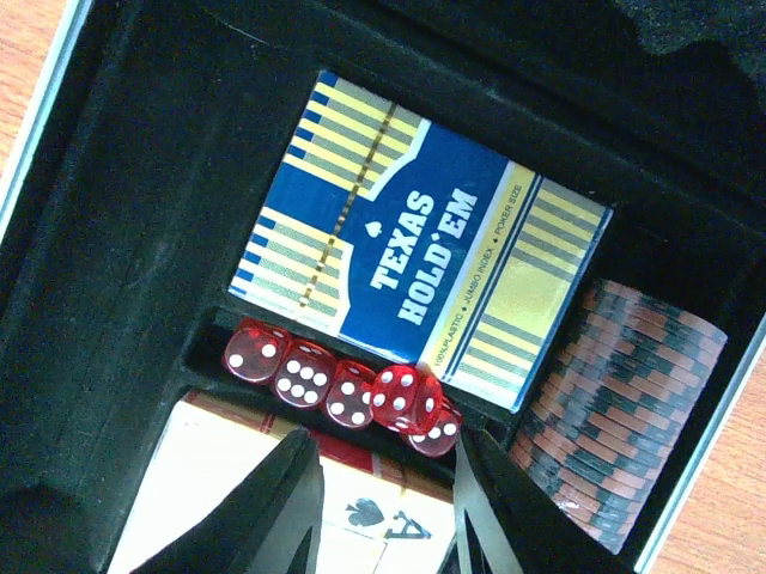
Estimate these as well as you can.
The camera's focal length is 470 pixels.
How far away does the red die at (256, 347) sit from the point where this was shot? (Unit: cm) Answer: 13.3 centimeters
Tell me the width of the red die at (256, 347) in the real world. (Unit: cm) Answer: 1.5 centimeters
